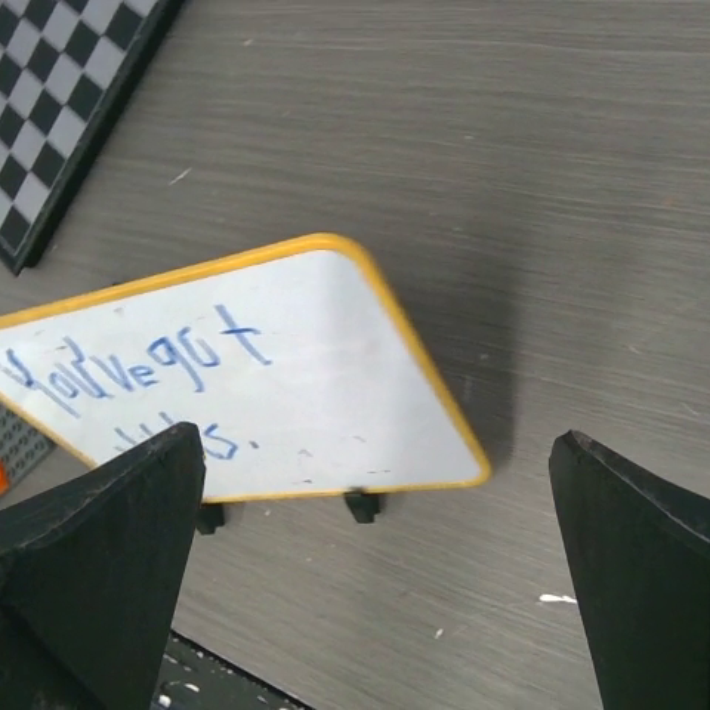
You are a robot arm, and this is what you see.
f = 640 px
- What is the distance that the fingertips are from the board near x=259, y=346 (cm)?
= 19.5
